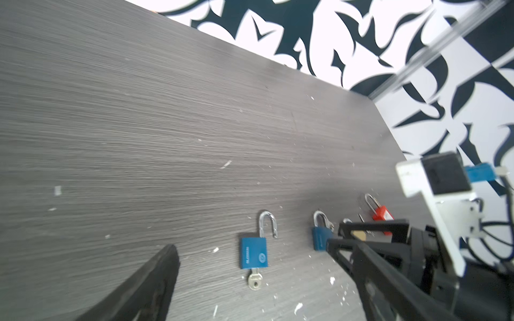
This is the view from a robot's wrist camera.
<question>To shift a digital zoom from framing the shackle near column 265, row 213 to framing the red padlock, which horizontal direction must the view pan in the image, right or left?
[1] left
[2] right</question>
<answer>[2] right</answer>
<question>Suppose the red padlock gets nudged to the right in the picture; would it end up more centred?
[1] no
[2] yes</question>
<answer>[1] no</answer>
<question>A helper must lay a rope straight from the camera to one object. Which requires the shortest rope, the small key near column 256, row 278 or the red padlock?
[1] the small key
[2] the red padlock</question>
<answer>[1] the small key</answer>
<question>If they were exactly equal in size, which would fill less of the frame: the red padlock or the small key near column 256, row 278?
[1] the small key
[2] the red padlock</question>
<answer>[2] the red padlock</answer>
